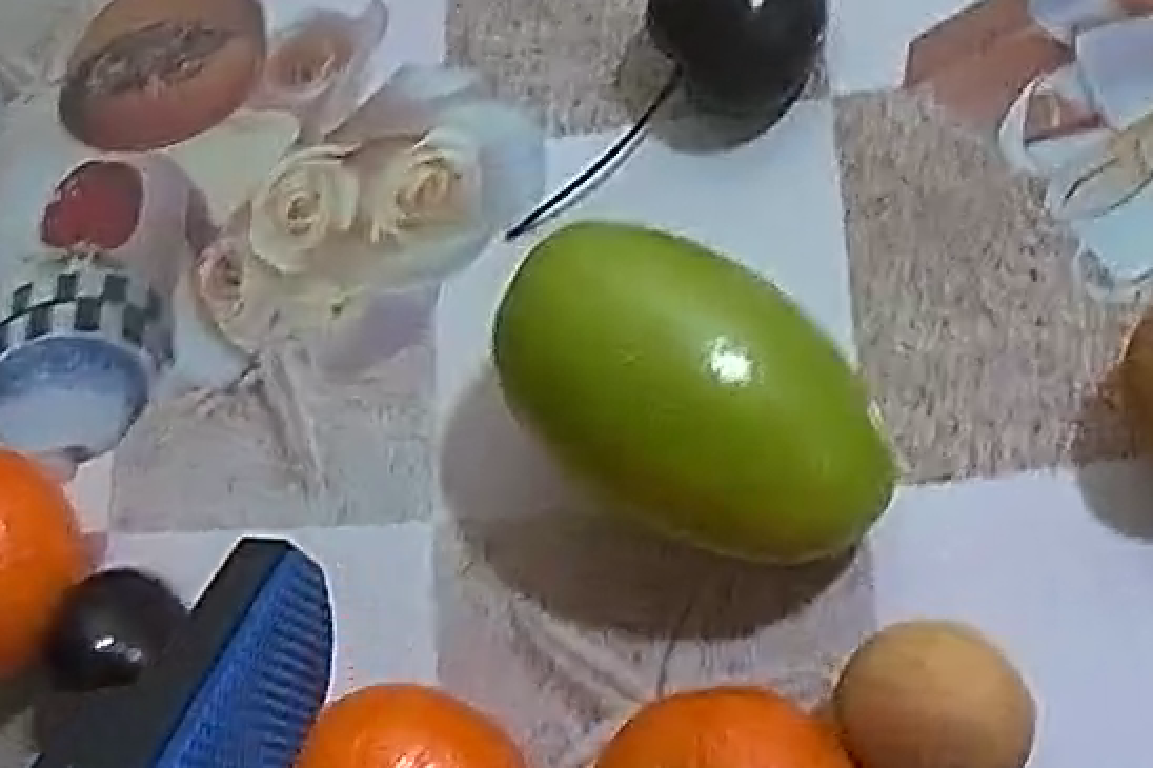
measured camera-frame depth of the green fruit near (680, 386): 15.7 centimeters
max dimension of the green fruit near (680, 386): 5.6 centimeters
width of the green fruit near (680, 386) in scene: 3.4 centimeters
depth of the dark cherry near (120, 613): 17.7 centimeters
